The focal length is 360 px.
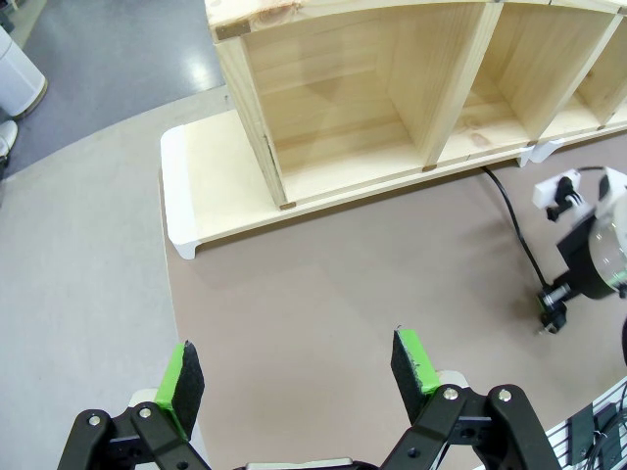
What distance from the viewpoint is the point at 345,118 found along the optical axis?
1.542 ft

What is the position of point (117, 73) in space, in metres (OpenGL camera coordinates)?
(-1.232, 1.045, -1.828)

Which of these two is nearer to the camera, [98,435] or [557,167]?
[98,435]

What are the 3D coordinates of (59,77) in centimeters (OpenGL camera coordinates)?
(-183.7, 117.5, -191.0)

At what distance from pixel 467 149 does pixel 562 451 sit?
1.974 feet

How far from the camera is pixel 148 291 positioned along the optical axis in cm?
134.4

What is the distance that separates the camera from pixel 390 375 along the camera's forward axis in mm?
427

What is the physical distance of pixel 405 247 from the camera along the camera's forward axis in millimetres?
480

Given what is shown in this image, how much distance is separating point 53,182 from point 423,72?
79.50 inches

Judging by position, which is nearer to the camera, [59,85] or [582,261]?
[582,261]

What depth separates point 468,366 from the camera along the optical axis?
422 millimetres

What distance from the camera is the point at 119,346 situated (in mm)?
1277

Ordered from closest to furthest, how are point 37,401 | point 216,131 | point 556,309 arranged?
1. point 556,309
2. point 216,131
3. point 37,401

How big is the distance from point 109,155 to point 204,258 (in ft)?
4.979

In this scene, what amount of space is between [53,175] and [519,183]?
84.47 inches

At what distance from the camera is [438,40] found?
0.962ft

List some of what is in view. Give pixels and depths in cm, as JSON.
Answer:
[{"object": "wooden shelf", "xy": [392, 107], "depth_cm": 47.5}]

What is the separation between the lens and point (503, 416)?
0.267ft
